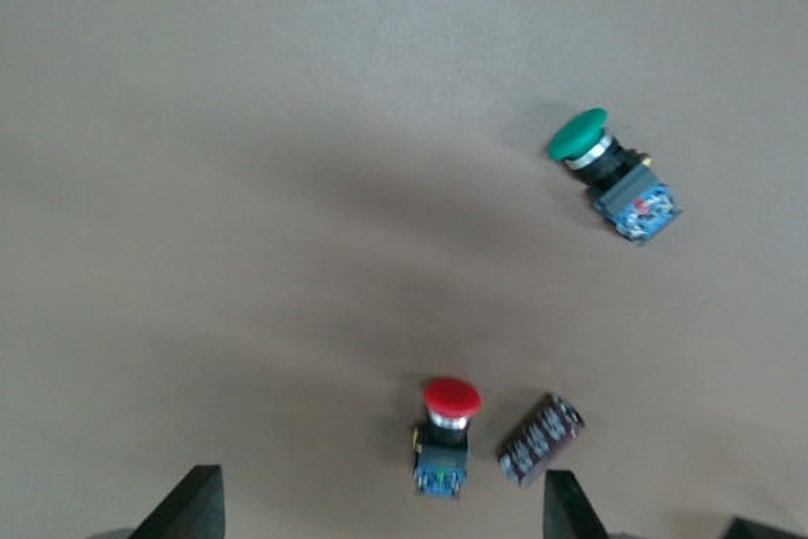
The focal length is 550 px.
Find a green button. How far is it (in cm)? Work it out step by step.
Pixel: (583, 132)
Endpoints: (552, 159), (606, 111)
Size in pixels = √((606 − 552)² + (159 − 111)²) = 72 px
Physical size ≈ 3.8 cm
Distance = focal length × physical size ÷ size in pixels = 550 × 3.8 ÷ 72 = 29.0 cm
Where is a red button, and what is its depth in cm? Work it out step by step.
Pixel: (452, 398)
Endpoints: (423, 398), (480, 398)
Size in pixels = 480 − 423 = 57 px
Physical size ≈ 3.8 cm
Distance = focal length × physical size ÷ size in pixels = 550 × 3.8 ÷ 57 = 36.7 cm
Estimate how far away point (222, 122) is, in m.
0.329
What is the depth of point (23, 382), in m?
0.388
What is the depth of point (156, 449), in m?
0.404
